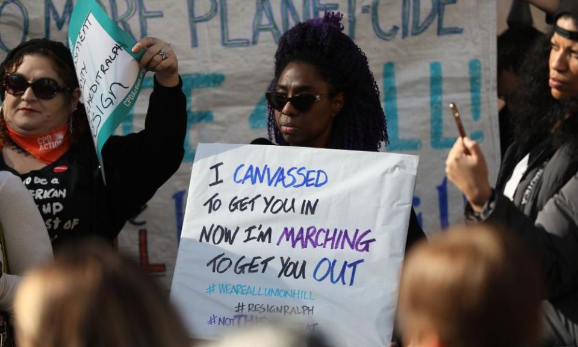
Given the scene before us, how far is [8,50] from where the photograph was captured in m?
9.00

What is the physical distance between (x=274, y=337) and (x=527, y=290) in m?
0.98

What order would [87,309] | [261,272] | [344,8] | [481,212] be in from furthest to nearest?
[344,8] → [261,272] → [481,212] → [87,309]

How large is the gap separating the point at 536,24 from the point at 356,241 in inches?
176

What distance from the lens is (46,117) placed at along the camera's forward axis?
22.2 ft

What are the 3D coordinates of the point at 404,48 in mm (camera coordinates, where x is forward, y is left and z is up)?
(8937, -580, 625)

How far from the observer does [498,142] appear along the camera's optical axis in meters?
8.84

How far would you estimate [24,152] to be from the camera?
265 inches

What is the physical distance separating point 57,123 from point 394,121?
255 centimetres

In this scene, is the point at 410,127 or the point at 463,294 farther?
the point at 410,127

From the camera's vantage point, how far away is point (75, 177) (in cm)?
659

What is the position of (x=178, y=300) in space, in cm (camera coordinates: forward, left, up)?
(580, 36, -41)

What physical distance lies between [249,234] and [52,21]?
337cm

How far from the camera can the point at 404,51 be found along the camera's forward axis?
29.3 ft

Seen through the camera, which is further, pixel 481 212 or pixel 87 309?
pixel 481 212

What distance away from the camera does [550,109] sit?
19.6 ft

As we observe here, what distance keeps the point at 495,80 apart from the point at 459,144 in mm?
4093

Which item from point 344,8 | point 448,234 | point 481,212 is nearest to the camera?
point 448,234

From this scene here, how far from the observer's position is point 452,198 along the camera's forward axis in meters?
8.93

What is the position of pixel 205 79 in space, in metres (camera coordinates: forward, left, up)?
(9.05, 0.42, 0.47)

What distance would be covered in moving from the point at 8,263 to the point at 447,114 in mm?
3529

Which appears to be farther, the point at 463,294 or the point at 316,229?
the point at 316,229

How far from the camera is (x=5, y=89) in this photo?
6832 mm
